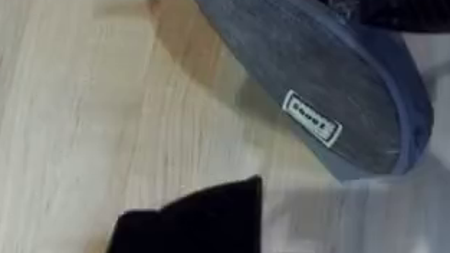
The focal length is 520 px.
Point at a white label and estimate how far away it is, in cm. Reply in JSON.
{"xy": [322, 128], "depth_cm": 30.0}
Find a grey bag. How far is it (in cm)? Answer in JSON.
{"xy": [332, 66], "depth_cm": 26.7}
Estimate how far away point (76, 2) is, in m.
0.363
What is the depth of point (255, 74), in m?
0.317
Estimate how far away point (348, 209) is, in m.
0.330
